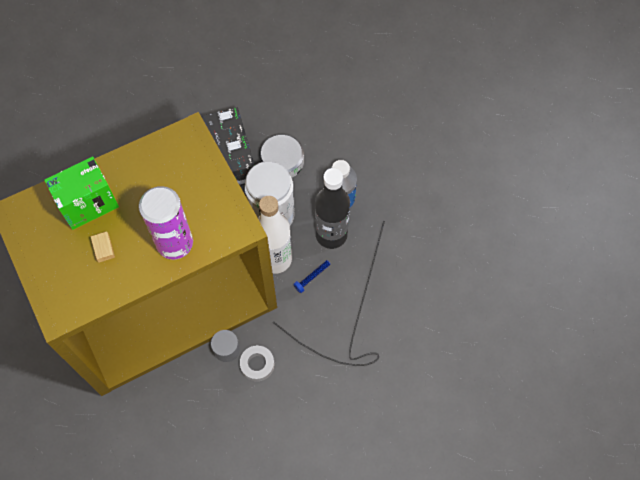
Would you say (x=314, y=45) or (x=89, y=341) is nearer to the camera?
(x=89, y=341)

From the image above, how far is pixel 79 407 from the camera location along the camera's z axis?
1466mm

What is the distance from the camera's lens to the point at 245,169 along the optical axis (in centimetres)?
158.1

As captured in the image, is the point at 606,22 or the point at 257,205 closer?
the point at 257,205

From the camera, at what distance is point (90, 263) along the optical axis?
1.223 metres

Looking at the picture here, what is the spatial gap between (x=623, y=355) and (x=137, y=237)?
86.4cm

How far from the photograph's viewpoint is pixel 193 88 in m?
1.720

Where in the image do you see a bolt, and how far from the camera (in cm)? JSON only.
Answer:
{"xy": [310, 277], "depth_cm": 154.3}

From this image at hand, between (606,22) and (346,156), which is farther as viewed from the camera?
(606,22)

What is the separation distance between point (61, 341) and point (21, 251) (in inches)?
5.75

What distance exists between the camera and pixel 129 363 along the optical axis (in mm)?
1479

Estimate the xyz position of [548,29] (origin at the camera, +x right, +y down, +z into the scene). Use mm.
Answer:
(474, -437, 1778)

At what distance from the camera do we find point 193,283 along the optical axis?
1.537 meters

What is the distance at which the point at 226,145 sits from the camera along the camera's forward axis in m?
1.596

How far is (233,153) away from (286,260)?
22.9cm

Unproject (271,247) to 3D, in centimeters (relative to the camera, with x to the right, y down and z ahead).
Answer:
(-8.2, 1.3, 145.1)

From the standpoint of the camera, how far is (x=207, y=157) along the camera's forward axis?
4.236 ft

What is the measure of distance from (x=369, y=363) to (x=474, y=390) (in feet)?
0.611
